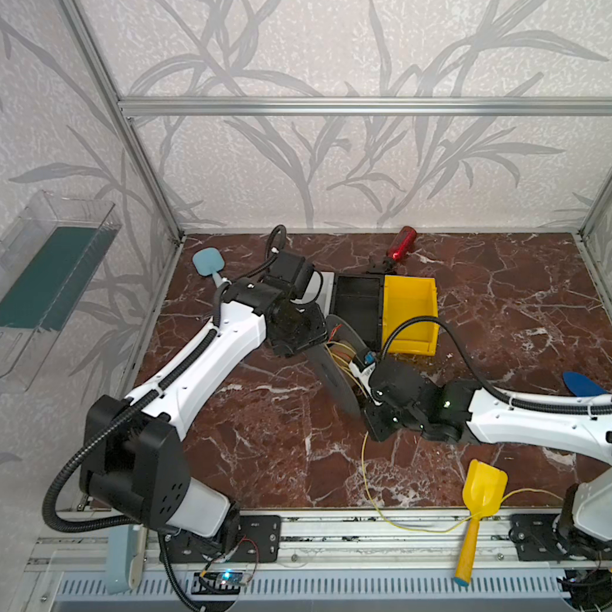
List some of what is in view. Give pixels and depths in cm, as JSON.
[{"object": "yellow plastic scoop", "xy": [484, 484], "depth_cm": 80.4}, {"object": "red handled screwdriver", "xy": [405, 240], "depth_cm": 118.3}]
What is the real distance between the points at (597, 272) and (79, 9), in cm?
134.5
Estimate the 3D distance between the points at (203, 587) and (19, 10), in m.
1.01
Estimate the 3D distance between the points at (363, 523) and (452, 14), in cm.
97.6
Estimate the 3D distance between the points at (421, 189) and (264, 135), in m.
0.43
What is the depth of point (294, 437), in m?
0.87
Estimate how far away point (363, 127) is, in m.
1.03
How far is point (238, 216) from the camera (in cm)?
124.5
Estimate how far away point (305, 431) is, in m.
0.88
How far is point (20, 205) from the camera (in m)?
0.72
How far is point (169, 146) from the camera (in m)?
1.06
